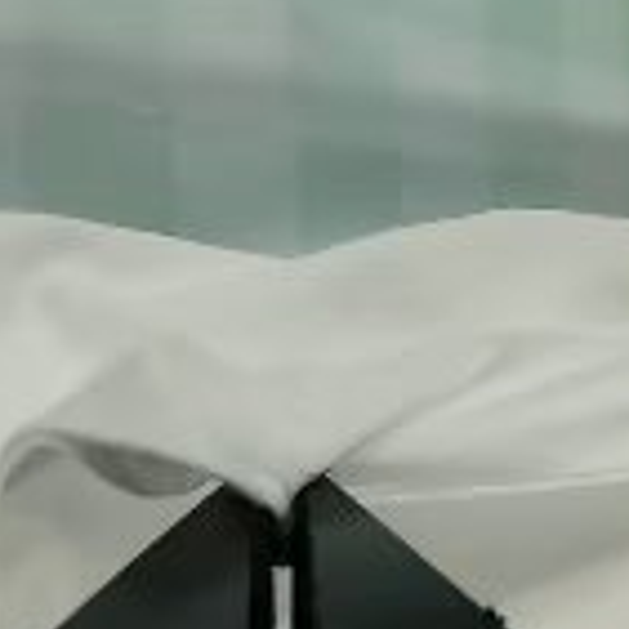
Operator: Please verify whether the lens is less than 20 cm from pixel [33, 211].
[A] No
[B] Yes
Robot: [A]
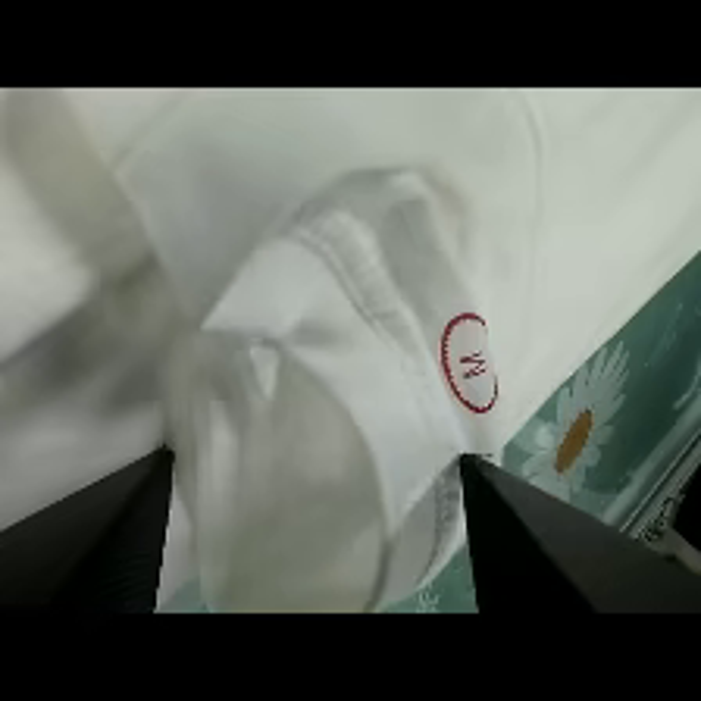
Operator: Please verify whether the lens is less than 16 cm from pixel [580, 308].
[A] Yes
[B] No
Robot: [B]
